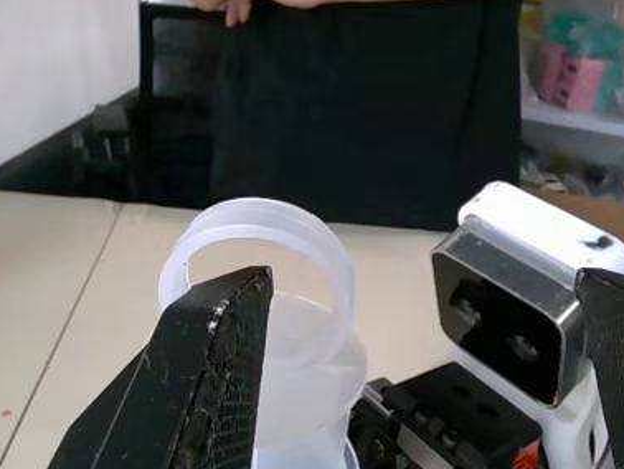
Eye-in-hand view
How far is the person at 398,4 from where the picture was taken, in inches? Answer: 26.0 inches.
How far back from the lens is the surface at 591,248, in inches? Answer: 6.0 inches.
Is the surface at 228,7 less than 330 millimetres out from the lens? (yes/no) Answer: No.
